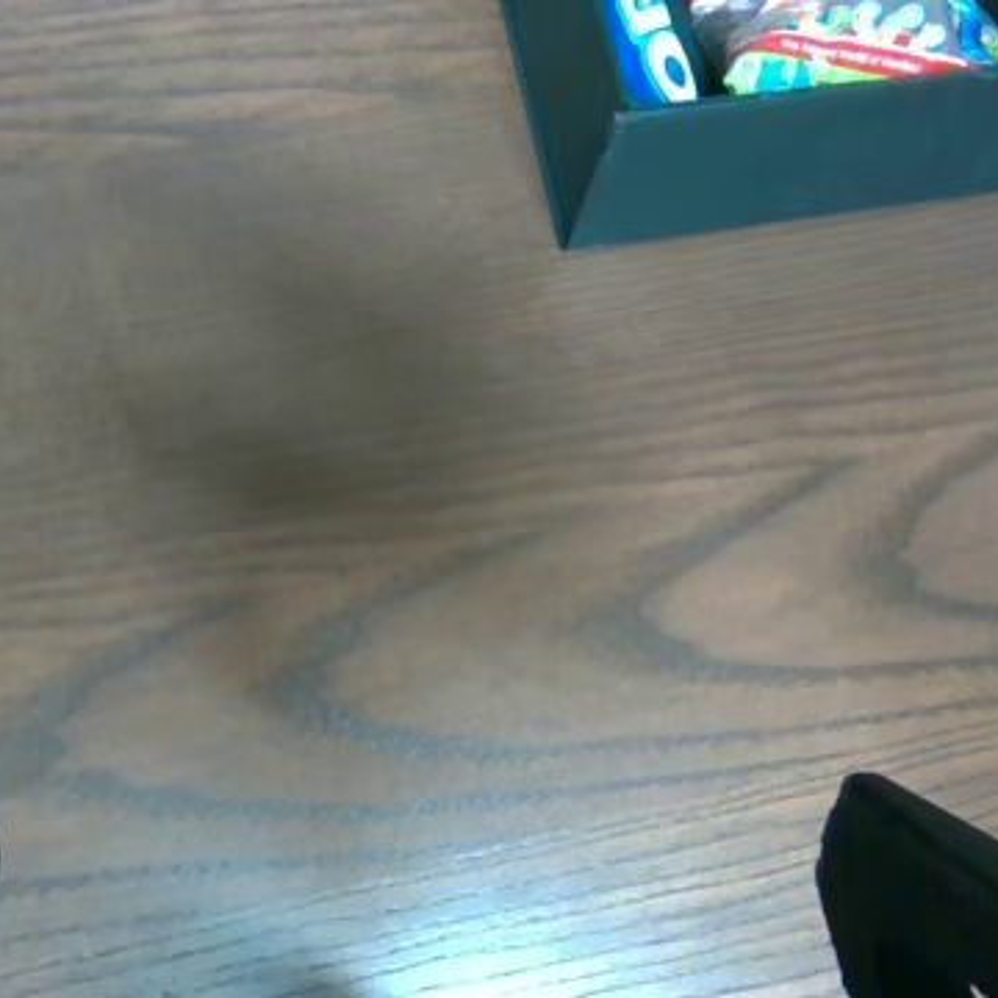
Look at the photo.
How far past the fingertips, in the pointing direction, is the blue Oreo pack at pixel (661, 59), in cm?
In the pointing direction, the distance still to close between the jaws and the blue Oreo pack at pixel (661, 59) is 27.1 centimeters.
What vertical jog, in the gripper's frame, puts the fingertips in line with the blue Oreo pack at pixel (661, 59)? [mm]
In the end effector's frame, the vertical correction needed to align with the blue Oreo pack at pixel (661, 59) is 73 millimeters up.
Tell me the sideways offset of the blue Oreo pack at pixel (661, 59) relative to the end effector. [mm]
The side-to-side move that centers the gripper on the blue Oreo pack at pixel (661, 59) is 89 millimeters right.
